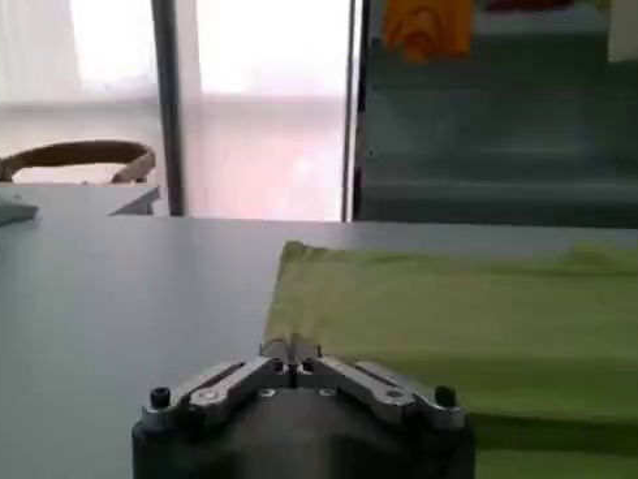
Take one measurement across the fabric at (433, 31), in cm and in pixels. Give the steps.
True span ≈ 18.2 cm
Endpoints: (383, 31), (471, 31)
Apparent span = 471 − 383 = 88 px
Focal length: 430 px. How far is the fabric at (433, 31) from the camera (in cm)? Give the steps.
Depth = focal length × true span / apparent span = 430 × 18.2 / 88 = 88.9 cm
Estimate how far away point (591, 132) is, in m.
1.263
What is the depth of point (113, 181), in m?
1.293
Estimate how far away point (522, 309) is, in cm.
32.3
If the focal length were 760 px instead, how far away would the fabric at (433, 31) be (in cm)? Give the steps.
Depth = focal length × true span / apparent span = 760 × 18.2 / 88 = 157.2 cm
